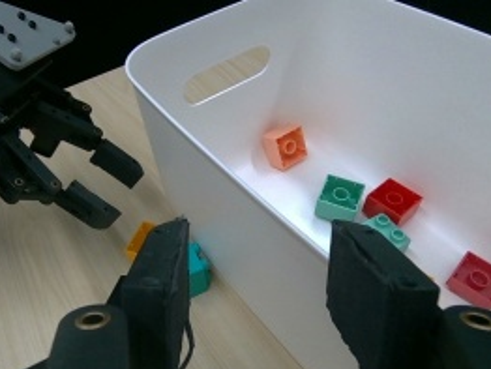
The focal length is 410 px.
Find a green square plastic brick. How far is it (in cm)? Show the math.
Position in the image: (342, 191)
Endpoints: (321, 194), (357, 205)
Size in pixels = √((357 − 321)² + (205 − 194)²) = 38 px
Actual size ≈ 3.0 cm
Distance from the camera = focal length × actual size / size in pixels = 410 × 3.0 / 38 = 32.4 cm
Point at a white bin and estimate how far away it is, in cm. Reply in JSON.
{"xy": [430, 107], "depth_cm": 28.8}
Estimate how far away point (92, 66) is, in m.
0.780
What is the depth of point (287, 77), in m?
0.353
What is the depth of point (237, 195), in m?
0.188
